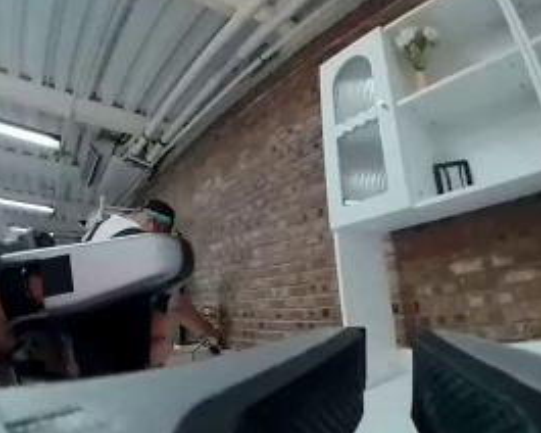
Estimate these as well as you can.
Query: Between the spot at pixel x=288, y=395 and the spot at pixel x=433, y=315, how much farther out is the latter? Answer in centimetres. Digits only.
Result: 90.4
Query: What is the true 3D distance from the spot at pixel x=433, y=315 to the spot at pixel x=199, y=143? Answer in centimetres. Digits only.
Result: 275.5
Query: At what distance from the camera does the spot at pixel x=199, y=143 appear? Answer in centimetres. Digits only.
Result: 317.3
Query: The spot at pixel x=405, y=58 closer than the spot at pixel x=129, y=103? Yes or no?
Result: yes
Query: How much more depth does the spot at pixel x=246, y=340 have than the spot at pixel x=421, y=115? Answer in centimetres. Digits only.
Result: 114.7
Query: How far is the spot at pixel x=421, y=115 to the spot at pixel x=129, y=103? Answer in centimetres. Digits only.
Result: 347.3
